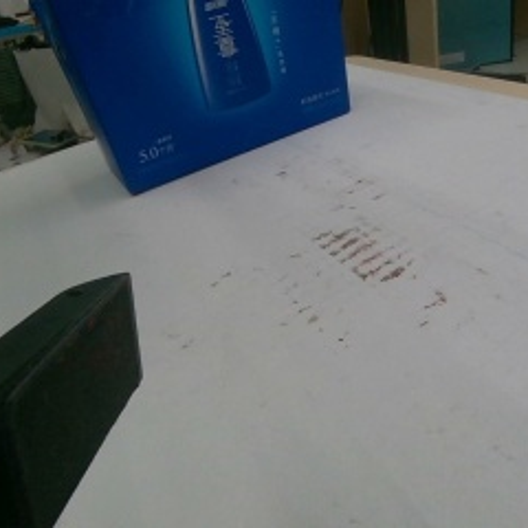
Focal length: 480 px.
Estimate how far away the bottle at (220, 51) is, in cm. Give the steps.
Physical span ≈ 5.8 cm
Opposite edges: (195, 58), (258, 43)
Apparent span = √((258 − 195)² + (58 − 43)²) = 65 px
Depth = focal length × physical span / apparent span = 480 × 5.8 / 65 = 42.8 cm
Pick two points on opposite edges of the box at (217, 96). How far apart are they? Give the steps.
Physical span ≈ 25.9 cm
Opposite edges: (78, 96), (348, 96)
Apparent span = 348 − 78 = 270 px
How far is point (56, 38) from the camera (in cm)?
36.6
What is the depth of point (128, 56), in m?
0.382
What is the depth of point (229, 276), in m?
0.302
